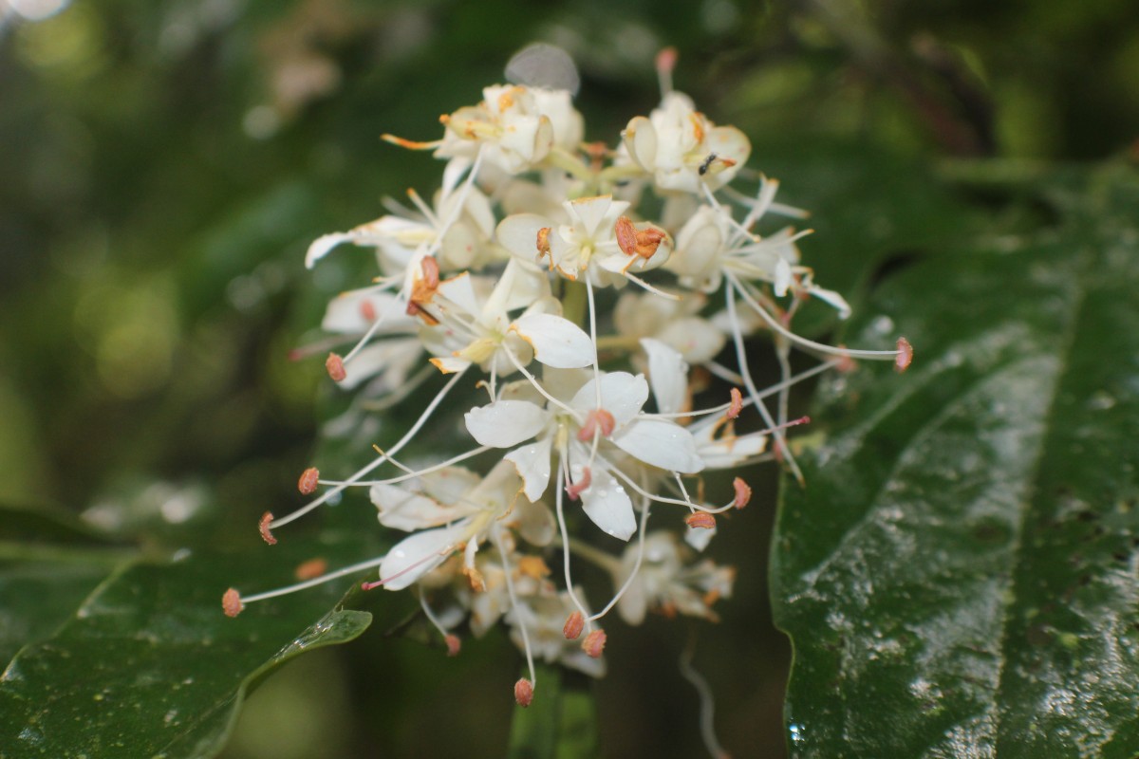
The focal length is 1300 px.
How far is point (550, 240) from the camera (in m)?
0.12
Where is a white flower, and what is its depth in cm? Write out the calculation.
Pixel: (577, 440)
Opposite edges: (466, 417), (702, 463)
Apparent size = sqrt((702 - 466)^2 + (463 - 417)^2) = 240 px
Physical size ≈ 2.3 cm
Distance = focal length * physical size / apparent size = 1300 * 2.3 / 240 = 12.5 cm
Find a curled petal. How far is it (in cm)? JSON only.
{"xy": [420, 555], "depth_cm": 12.5}
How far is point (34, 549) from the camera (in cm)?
17.1
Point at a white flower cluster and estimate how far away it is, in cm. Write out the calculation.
Pixel: (570, 369)
Opposite edges: (519, 699), (667, 90)
Apparent size = sqrt((667 - 519)^2 + (699 - 90)^2) = 627 px
Physical size ≈ 6.3 cm
Distance = focal length * physical size / apparent size = 1300 * 6.3 / 627 = 13.1 cm
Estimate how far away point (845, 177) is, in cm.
18.3
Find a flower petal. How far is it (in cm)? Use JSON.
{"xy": [411, 509], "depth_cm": 12.7}
